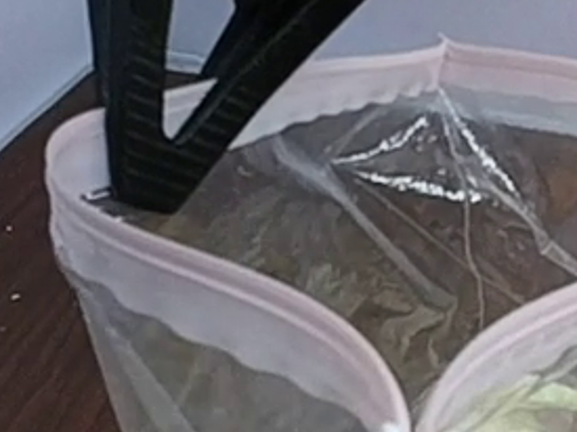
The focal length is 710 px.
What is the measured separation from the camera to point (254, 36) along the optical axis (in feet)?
0.51

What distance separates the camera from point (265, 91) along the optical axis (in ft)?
0.50

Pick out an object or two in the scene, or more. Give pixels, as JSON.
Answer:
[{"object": "pale pinkish-white zipper", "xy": [227, 300]}]

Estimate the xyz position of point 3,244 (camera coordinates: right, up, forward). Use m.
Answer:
(-0.244, -0.028, 0.572)

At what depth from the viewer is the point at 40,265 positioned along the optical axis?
0.55 m

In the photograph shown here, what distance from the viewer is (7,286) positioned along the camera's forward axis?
0.53 metres

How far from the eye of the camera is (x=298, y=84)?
17.6 centimetres

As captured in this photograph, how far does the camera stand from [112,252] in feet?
0.39

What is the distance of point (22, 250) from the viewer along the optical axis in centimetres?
56.6

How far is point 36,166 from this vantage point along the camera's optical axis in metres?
0.65
